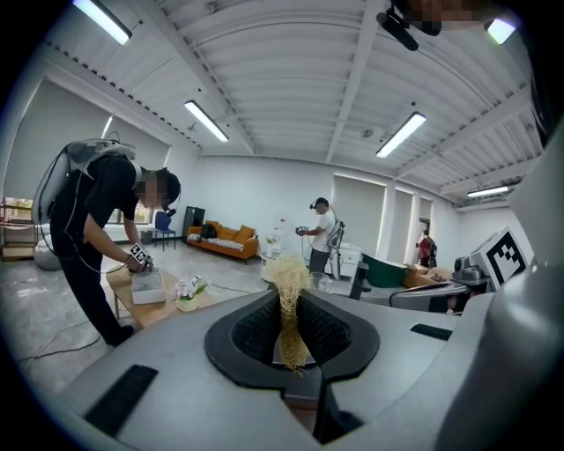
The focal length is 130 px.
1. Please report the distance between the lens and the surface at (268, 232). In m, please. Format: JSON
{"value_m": 3.29}
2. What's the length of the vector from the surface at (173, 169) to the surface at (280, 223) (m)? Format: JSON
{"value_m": 3.23}
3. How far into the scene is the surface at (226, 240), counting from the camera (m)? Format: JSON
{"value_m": 3.07}
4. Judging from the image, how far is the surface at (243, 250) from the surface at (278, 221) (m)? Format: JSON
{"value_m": 1.01}
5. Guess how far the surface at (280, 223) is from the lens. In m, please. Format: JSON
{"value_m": 3.08}
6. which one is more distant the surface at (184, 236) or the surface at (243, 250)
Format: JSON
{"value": "surface at (184, 236)"}
